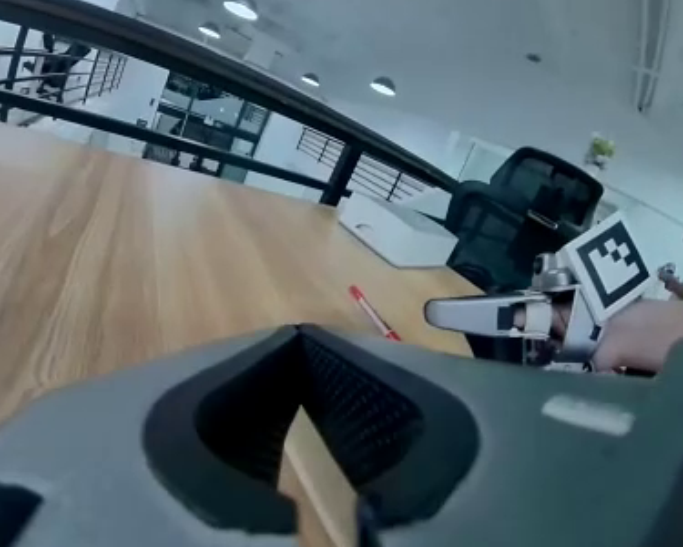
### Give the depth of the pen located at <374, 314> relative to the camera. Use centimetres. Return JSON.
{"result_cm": 36.5}

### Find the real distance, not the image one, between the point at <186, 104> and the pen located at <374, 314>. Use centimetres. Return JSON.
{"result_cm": 732.0}

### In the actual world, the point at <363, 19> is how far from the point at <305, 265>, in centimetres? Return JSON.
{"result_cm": 575.3}

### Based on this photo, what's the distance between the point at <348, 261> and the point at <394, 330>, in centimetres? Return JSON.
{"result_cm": 16.6}

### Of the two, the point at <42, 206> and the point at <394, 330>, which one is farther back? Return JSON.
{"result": "point at <394, 330>"}

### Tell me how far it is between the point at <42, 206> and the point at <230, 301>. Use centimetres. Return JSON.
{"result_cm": 23.4}

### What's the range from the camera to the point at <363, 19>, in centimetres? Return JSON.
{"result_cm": 377.1}

